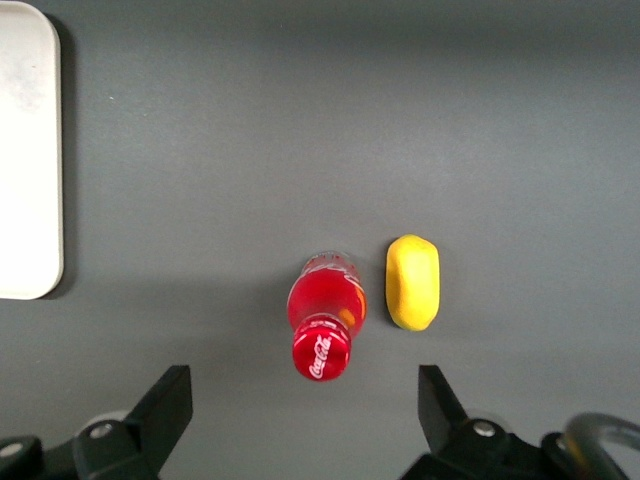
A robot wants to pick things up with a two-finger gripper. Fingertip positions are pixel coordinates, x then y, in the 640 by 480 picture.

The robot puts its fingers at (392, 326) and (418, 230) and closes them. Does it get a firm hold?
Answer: Yes

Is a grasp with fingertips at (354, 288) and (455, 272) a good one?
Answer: No

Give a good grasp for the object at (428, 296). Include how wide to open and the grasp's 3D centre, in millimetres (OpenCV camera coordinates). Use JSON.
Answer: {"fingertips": [[393, 327], [423, 231]], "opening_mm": 90, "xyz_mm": [74, 35, 343]}

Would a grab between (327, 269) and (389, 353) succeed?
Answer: No

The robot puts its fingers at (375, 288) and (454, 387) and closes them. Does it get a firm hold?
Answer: No

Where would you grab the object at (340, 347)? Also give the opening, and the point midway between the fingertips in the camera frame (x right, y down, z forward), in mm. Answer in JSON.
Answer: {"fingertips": [[279, 312], [372, 324]], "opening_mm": 50, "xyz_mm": [1, 42, 206]}

